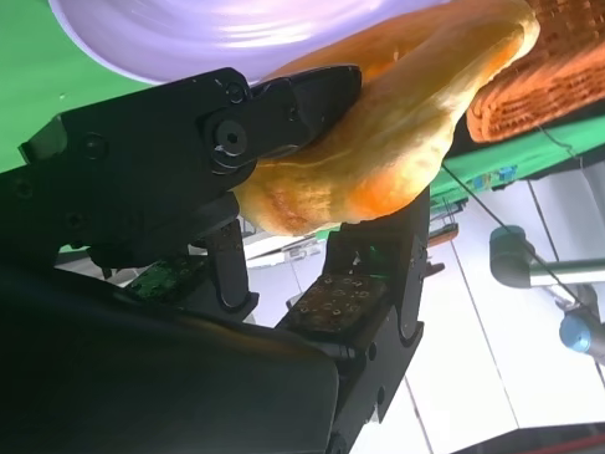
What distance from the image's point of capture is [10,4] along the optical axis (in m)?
0.188

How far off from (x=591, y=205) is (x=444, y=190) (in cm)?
108.2

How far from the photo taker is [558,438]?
3667mm

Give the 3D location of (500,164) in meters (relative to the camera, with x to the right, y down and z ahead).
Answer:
(0.348, -0.110, 0.827)

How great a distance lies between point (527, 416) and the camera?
1.843 m

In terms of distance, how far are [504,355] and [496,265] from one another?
63.2 cm

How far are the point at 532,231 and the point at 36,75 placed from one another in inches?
72.04

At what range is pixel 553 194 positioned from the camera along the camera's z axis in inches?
68.43

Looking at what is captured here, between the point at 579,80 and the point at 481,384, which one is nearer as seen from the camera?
the point at 579,80

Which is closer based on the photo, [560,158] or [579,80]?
[579,80]

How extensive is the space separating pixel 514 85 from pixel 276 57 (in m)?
0.133

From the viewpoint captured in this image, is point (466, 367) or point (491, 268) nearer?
point (491, 268)

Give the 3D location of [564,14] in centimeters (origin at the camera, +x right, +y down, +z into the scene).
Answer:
(13.2, -10.7, 23.3)

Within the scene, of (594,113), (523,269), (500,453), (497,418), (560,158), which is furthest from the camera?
(500,453)

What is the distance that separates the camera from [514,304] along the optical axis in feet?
6.019

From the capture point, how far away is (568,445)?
345.9 centimetres

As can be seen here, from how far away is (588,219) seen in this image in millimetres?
1694

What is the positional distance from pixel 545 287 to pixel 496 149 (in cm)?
91.3

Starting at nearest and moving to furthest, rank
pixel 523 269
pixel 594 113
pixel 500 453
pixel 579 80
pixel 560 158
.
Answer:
pixel 579 80 → pixel 594 113 → pixel 560 158 → pixel 523 269 → pixel 500 453

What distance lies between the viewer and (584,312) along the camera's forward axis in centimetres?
150.9

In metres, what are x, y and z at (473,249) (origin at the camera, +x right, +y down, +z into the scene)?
(0.689, 0.089, 1.895)

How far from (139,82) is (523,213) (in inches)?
69.60

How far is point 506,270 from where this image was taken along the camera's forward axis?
139.7 centimetres
